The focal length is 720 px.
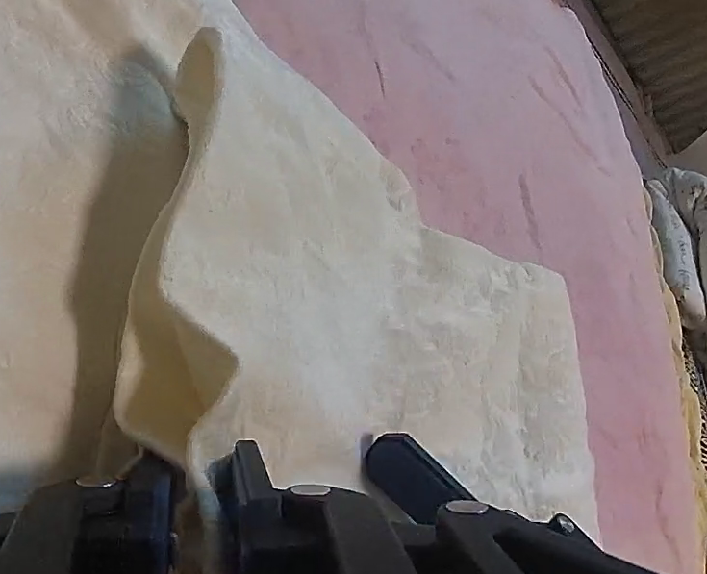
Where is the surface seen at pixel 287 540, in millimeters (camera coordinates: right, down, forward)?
(-9, 36, 98)

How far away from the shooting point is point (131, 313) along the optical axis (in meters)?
0.148

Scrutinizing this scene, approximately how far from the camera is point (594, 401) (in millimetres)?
461

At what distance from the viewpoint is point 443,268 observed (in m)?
0.253

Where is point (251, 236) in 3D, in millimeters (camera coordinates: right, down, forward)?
(-25, -13, 177)

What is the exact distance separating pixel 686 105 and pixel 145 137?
2326 mm

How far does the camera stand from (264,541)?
0.320 ft

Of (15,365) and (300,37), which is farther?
(300,37)

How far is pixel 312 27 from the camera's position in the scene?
29.8 cm

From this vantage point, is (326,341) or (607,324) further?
(607,324)

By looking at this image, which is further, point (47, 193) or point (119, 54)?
point (119, 54)

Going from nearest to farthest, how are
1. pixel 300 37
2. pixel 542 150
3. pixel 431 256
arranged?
pixel 431 256 < pixel 300 37 < pixel 542 150

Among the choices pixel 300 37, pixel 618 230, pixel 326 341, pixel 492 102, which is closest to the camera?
pixel 326 341

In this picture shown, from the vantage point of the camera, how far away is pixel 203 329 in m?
0.141

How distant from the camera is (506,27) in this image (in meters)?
0.589

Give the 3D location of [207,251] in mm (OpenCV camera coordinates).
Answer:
(-34, -8, 164)

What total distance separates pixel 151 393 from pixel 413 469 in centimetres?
7.5

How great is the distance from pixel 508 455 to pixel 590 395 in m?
0.226

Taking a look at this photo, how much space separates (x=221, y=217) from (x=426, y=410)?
0.291 ft

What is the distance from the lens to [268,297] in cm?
17.4

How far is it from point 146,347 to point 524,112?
1.481ft

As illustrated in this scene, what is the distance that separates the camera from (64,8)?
0.165 meters

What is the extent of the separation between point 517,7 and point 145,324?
0.629m
